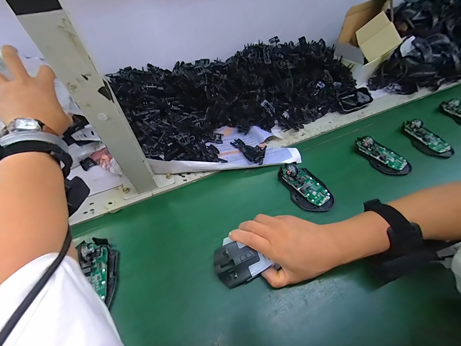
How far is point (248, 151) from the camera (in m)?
0.43
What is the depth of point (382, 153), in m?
0.42
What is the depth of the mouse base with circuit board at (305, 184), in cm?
38.6
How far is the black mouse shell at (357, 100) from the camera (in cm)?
55.1
